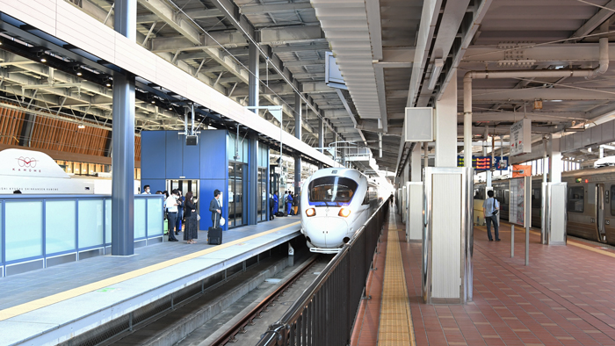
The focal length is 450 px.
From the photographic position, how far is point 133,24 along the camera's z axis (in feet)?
33.4

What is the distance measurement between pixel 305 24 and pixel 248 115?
4.16m

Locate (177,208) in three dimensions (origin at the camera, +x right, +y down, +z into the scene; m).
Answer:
(-3.77, 1.03, 13.09)

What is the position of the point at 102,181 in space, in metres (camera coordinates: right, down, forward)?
(-9.30, 0.38, 20.52)

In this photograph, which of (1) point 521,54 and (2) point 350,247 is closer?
(2) point 350,247

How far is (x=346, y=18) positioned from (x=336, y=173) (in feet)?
30.1

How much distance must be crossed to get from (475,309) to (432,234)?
1145 millimetres

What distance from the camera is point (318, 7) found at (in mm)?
4926

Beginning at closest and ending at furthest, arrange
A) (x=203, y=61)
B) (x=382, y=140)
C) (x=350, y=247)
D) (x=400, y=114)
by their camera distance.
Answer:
1. (x=350, y=247)
2. (x=400, y=114)
3. (x=203, y=61)
4. (x=382, y=140)

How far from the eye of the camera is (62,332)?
16.6 ft

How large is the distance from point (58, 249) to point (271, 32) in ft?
38.0

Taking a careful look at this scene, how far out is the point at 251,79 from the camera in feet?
61.3

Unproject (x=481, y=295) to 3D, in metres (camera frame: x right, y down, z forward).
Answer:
(2.70, 1.90, 7.02)

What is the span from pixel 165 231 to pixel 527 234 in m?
11.8

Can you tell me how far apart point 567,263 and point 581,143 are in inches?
202

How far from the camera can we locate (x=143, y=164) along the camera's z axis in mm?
16344

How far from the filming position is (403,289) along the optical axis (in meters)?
7.41

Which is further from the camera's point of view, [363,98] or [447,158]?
[363,98]

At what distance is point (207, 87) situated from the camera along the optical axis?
13.0 metres

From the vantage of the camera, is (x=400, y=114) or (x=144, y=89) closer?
(x=144, y=89)

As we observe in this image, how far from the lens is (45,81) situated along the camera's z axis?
75.5 feet

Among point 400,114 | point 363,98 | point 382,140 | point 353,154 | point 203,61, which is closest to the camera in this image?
point 363,98

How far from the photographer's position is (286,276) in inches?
520
